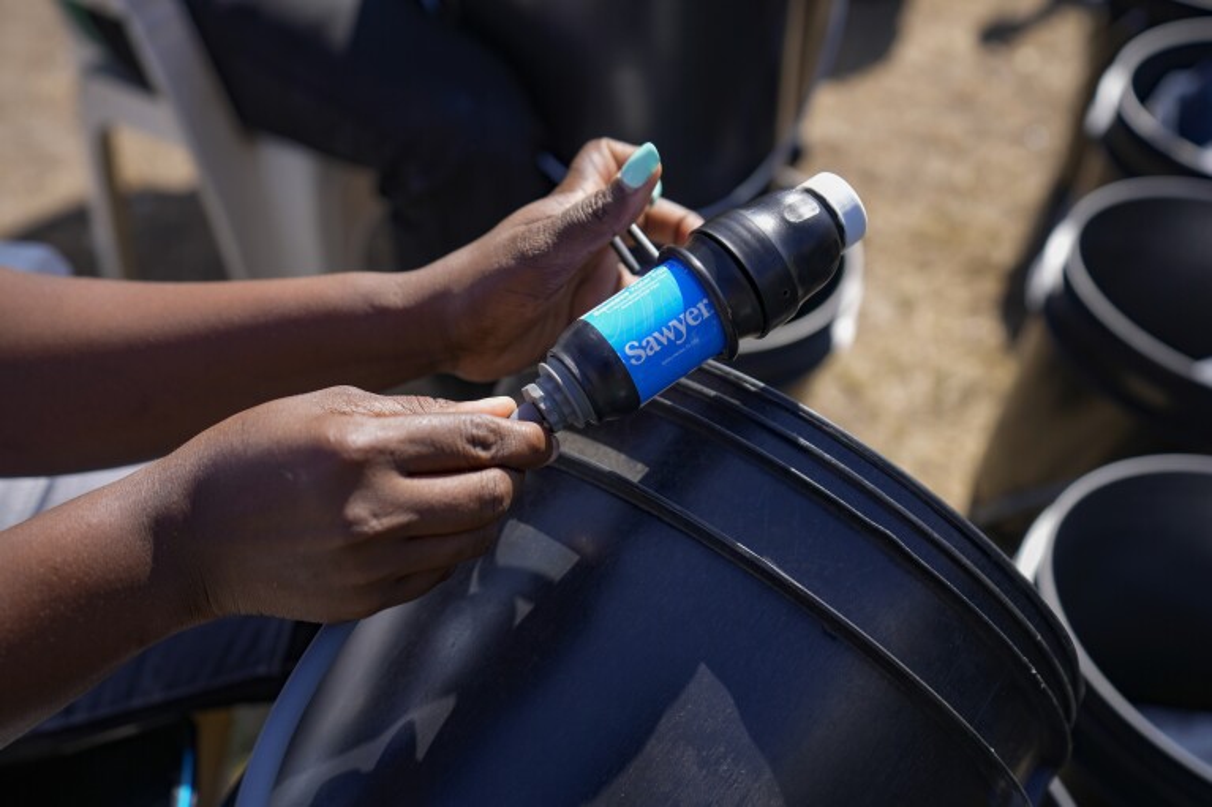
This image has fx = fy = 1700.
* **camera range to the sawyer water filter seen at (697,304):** 57.4 cm
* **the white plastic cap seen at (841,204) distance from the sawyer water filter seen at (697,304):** 6.7 cm
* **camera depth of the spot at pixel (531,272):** 67.6 cm
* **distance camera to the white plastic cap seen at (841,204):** 59.7 cm
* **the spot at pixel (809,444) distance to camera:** 58.4 cm
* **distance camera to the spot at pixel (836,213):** 59.6 cm
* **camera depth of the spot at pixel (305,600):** 54.7 cm
